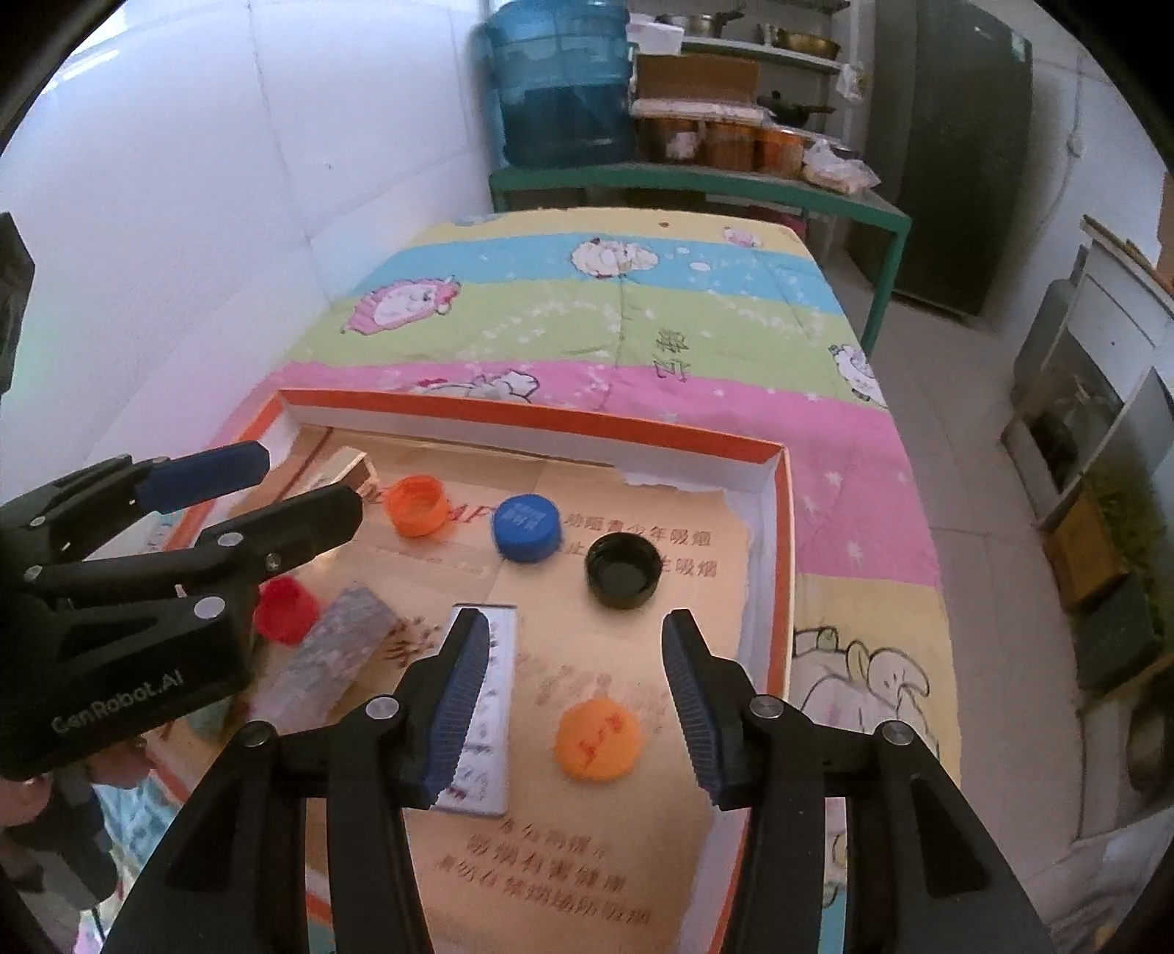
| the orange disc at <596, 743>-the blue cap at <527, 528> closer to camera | the orange disc |
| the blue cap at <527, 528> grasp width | 2.9 cm |
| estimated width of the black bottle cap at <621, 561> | 3.0 cm |
